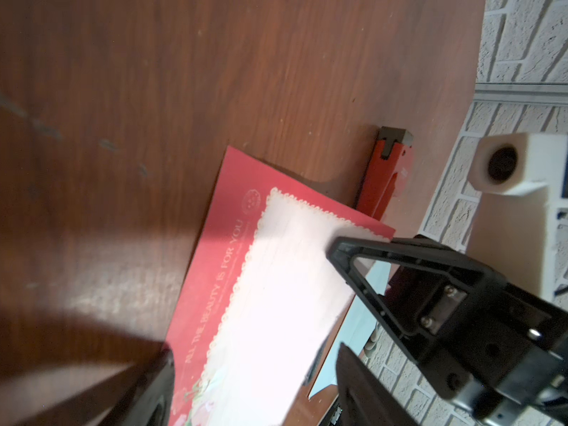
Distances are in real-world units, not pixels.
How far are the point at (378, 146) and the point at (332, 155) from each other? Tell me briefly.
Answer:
Just about 0.062 meters.
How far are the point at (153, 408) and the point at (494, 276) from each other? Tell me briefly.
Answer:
Just about 0.167 meters.
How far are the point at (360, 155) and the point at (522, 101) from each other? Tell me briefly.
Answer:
Just about 0.707 meters.
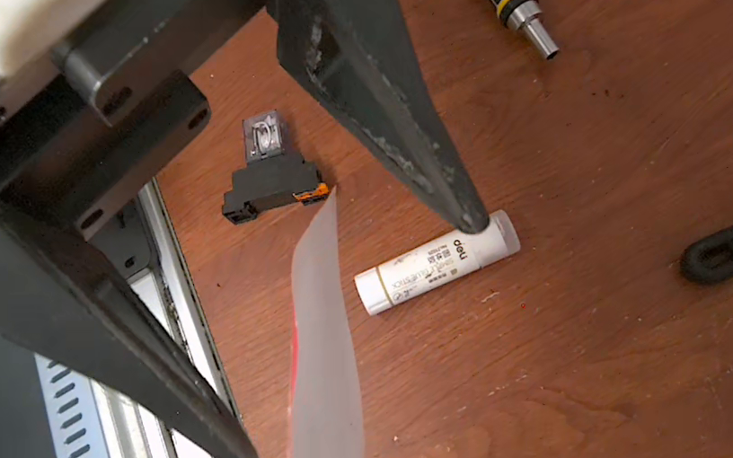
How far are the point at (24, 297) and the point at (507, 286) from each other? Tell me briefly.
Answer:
Just about 0.309 meters.
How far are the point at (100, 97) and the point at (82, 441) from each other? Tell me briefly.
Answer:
Just about 0.365 meters.
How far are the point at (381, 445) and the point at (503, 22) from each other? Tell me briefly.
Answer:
Just about 0.269 meters.
